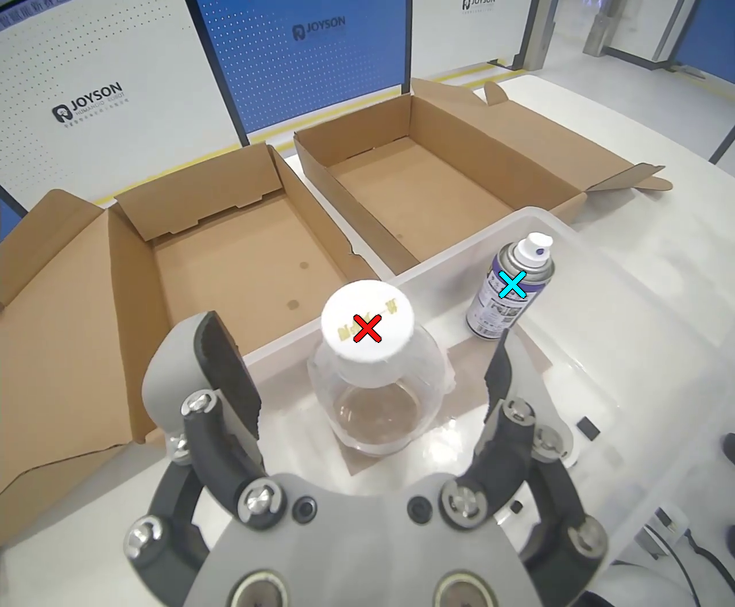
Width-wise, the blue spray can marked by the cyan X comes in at 0.041 m.
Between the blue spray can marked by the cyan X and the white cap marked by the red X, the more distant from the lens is the blue spray can.
